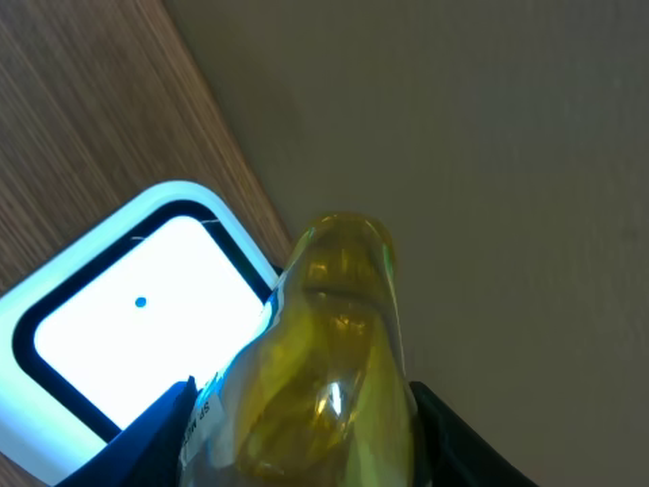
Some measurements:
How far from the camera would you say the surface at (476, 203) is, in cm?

22.9cm

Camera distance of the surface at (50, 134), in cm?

21.7cm

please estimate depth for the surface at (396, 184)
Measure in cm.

25.0cm

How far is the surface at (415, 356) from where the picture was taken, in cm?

31.6cm

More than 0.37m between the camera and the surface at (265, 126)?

no

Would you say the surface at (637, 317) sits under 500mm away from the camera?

yes

